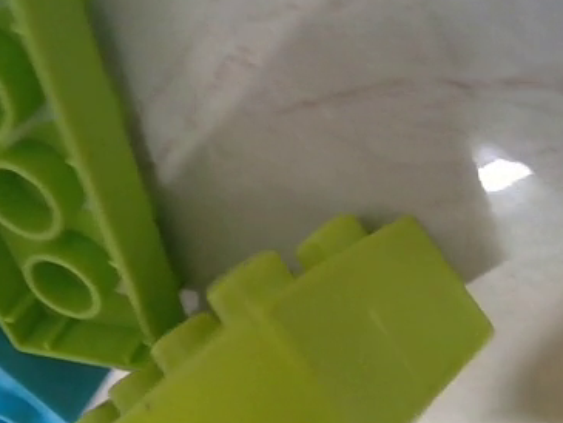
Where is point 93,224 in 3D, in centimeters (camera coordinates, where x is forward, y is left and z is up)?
(8.5, 2.6, -0.2)

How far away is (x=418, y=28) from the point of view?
0.213ft

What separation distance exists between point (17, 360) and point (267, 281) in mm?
60

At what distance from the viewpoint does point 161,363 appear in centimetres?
7.8

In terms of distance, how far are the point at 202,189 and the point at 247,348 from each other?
0.030 meters

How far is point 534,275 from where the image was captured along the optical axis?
0.078m

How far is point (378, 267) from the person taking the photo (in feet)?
0.233

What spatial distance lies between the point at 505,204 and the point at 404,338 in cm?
2.1

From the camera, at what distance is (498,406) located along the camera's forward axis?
95 millimetres

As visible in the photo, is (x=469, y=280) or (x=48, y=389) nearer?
(x=469, y=280)

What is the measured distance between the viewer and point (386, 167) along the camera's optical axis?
76 millimetres

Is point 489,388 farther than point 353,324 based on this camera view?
Yes

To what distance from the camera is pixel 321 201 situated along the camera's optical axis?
0.270 feet

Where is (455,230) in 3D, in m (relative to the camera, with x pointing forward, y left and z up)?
(0.078, -0.023, -0.003)

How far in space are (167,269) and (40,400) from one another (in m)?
0.039

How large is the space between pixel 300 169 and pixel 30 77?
34mm

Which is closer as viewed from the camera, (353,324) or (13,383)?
(353,324)

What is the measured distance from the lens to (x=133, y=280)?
0.083 m

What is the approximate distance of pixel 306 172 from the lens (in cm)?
8.0

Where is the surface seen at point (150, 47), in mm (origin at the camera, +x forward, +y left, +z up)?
(77, 16, 20)

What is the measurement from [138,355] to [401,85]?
0.187ft
